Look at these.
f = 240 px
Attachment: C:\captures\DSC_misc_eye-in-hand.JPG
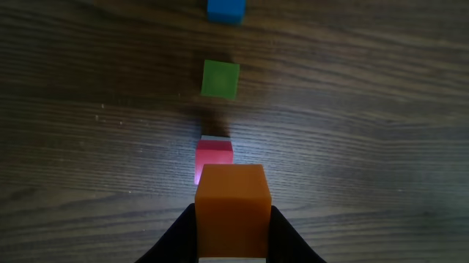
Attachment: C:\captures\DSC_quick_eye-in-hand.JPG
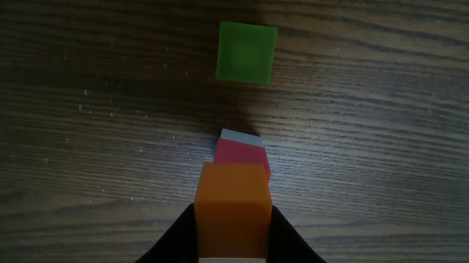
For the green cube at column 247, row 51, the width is 2.5 cm.
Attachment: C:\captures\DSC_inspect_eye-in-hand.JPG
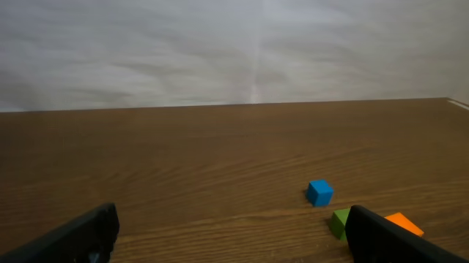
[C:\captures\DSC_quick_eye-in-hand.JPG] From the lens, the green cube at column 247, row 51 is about 10.9 cm away.
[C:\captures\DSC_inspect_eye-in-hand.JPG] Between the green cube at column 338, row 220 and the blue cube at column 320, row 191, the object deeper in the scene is the blue cube.
